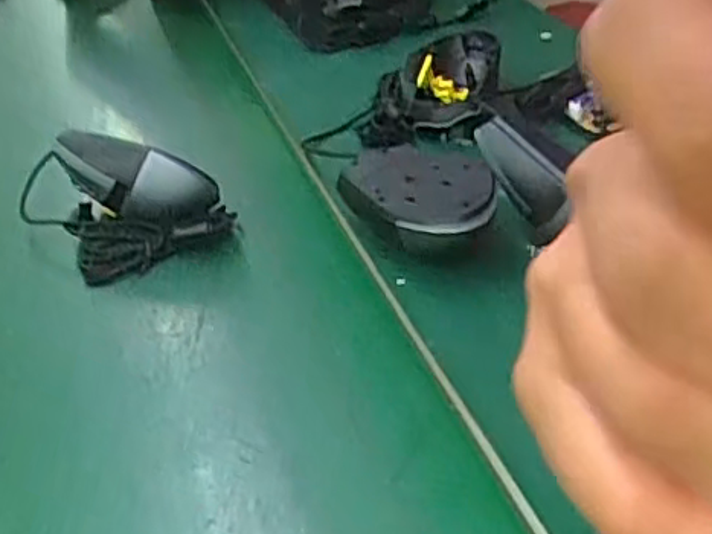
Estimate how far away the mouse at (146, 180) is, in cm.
58.9
